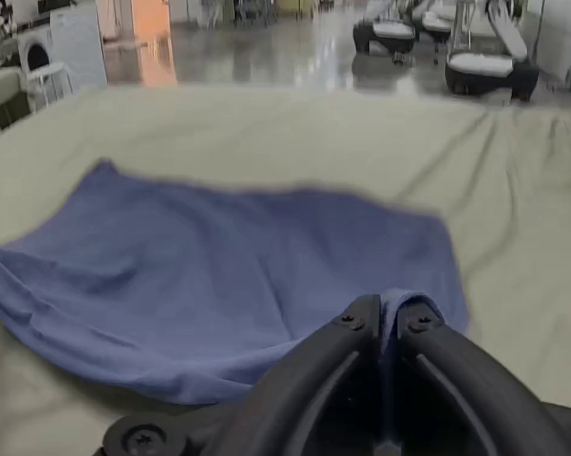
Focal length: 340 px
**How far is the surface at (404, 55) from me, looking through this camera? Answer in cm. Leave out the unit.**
314

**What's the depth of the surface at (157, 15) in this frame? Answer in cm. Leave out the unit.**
680

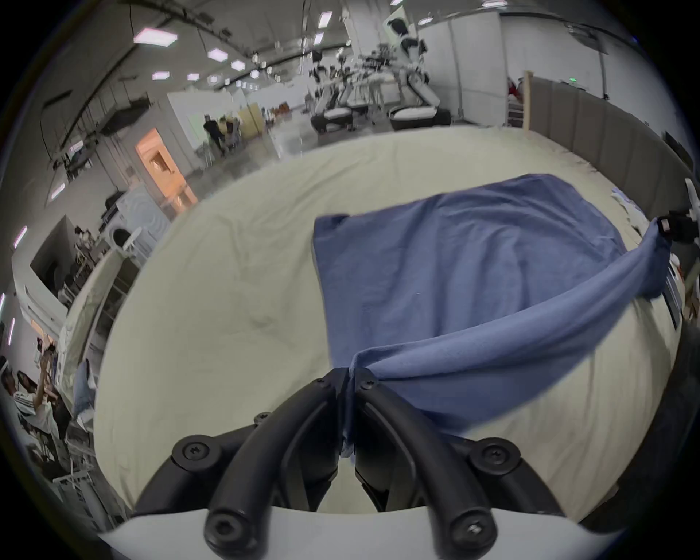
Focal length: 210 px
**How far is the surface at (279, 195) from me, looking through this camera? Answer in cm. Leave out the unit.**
51

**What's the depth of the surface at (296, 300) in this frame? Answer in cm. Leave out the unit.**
27

